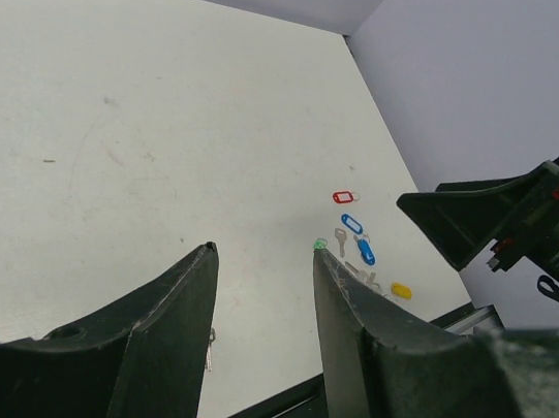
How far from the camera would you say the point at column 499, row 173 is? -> about 80.9 cm
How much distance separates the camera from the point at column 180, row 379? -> about 10.0 cm
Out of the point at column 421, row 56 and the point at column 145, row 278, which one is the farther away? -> the point at column 421, row 56
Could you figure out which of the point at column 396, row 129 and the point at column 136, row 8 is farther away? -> the point at column 396, row 129
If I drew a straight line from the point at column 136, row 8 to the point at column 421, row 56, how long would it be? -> about 61.5 cm
